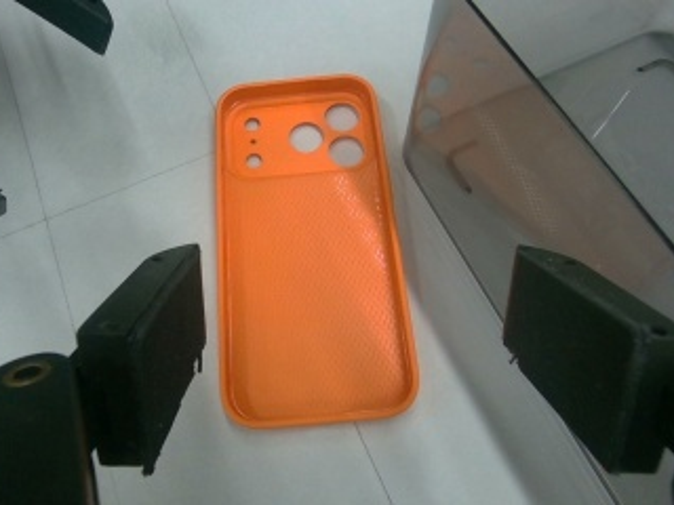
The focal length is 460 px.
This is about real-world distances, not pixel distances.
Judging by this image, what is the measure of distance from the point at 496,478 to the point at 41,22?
12.44 inches

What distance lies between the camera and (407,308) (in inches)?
7.27

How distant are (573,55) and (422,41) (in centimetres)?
7.5

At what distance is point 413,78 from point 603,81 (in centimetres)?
9.2

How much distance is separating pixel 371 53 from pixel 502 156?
0.130 m

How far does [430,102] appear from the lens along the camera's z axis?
0.163 meters

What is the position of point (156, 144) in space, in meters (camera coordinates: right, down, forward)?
(-0.088, -0.053, 0.219)

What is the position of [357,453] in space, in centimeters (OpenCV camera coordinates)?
(0.7, 7.6, 17.3)

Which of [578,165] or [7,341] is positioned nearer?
[578,165]

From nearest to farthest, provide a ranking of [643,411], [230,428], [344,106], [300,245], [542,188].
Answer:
[643,411], [542,188], [230,428], [300,245], [344,106]

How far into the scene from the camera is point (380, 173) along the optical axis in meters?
0.210

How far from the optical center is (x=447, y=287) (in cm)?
19.5

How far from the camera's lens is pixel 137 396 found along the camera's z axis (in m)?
0.067

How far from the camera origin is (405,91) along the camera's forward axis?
22.9cm

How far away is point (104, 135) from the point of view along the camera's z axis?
22.1 centimetres

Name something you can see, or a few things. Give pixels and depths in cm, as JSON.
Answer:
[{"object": "orange silicone phone case", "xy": [316, 247], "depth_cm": 19.9}]

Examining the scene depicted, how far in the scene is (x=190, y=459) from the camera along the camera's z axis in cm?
17.2

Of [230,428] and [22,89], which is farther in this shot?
[22,89]
